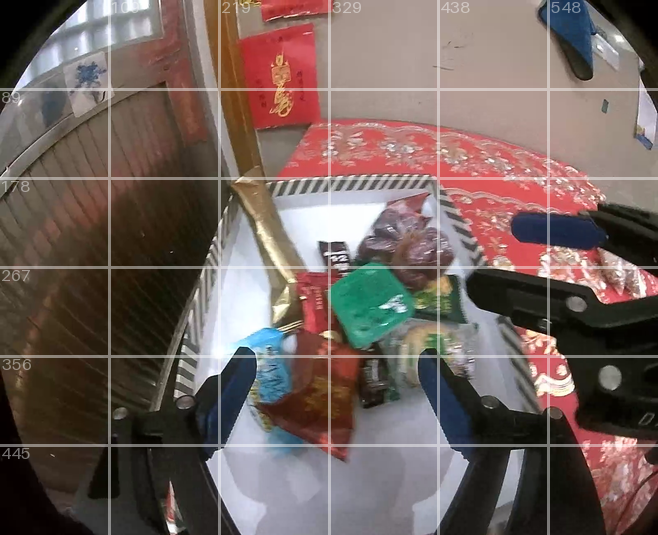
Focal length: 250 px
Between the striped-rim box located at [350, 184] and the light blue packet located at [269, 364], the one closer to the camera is the light blue packet.
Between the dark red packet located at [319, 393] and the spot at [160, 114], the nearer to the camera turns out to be the dark red packet located at [319, 393].
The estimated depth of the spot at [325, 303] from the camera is 6.8 inches.
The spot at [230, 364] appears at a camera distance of 3.7 inches.
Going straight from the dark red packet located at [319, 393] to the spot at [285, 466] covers 2.6 inches.
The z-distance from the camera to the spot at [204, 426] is 2.4 inches.
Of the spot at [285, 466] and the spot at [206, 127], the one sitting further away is the spot at [206, 127].
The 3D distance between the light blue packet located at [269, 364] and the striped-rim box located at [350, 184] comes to 7.8 inches.
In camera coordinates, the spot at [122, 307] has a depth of 11.0 inches.
